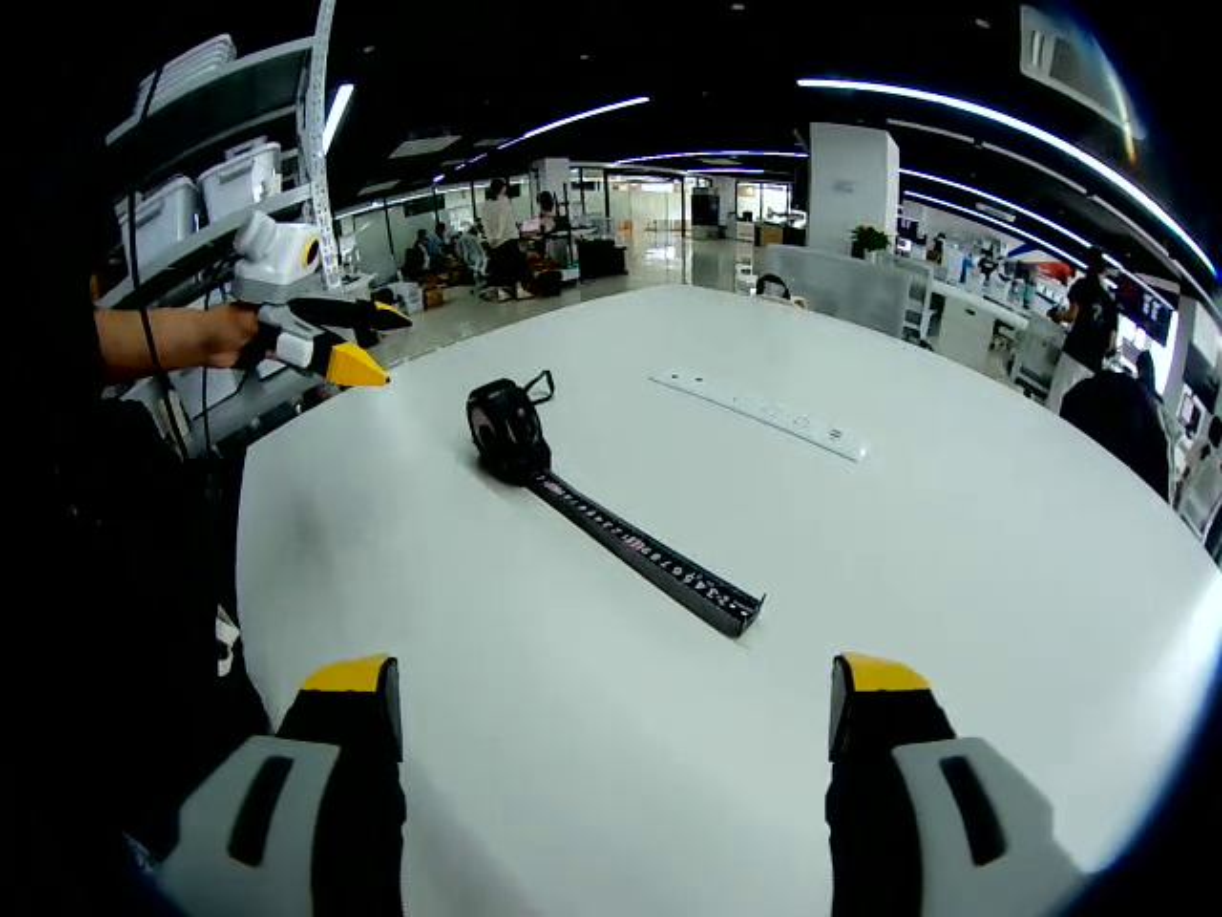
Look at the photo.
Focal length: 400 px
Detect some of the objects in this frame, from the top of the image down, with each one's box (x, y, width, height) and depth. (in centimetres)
- green potted plant: [852, 224, 38, 34]; 244.5 cm
- gray office chair: [874, 252, 60, 88]; 204.6 cm
- black tape measure: [468, 371, 296, 267]; 34.0 cm
- white ruler: [649, 371, 220, 91]; 40.8 cm

